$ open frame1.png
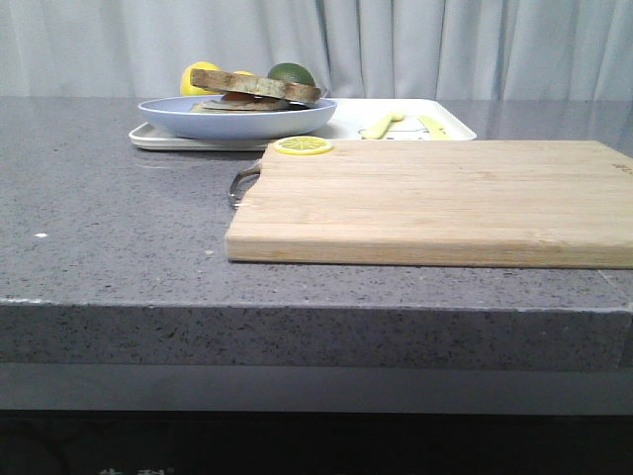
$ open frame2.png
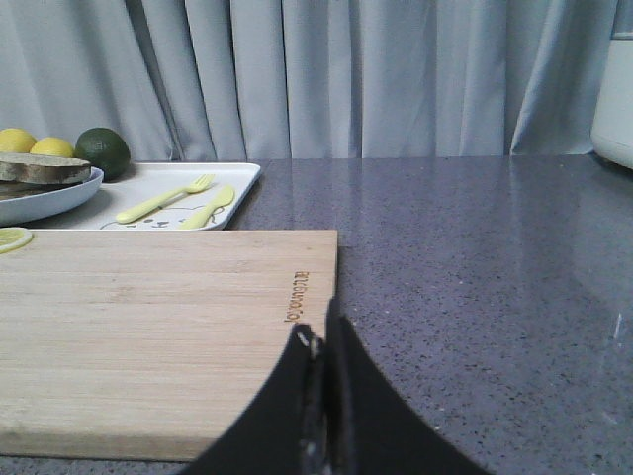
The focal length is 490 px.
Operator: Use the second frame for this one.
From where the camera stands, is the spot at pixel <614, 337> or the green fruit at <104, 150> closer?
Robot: That would be the spot at pixel <614, 337>.
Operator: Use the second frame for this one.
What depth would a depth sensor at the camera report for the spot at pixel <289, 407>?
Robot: I'd estimate 7.7 centimetres.
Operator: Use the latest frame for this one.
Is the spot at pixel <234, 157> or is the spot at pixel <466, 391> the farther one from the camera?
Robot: That's the spot at pixel <234, 157>.
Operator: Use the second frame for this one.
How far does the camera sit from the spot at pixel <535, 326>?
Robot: It's 31.2 centimetres away.
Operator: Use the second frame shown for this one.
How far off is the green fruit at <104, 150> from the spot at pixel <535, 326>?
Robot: About 55.1 centimetres, straight-line.
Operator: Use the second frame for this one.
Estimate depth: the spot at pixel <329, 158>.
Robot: It's roughly 77.6 centimetres from the lens.
